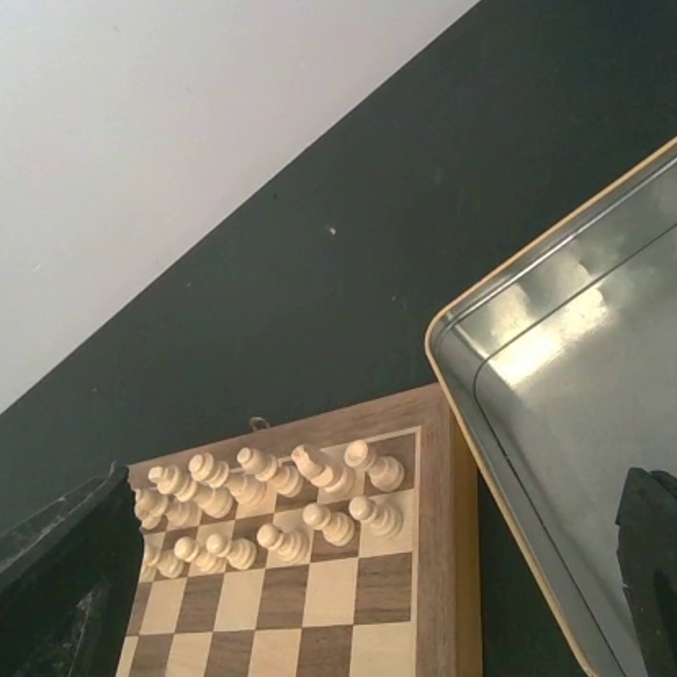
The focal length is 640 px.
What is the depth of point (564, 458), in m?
0.299
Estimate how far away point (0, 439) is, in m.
0.692
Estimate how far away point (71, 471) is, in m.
0.560
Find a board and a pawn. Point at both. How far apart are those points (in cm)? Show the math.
Board: at (375, 604), depth ~ 28.8 cm
Pawn: at (336, 525), depth ~ 31.5 cm
Offset in the image plane ~ 3.2 cm
Depth offset = 31.5 - 28.8 = 2.7 cm
Total distance = sqrt(offset in the image plane**2 + depth offset**2) = sqrt(3.2**2 + 2.7**2) = 4.2 cm
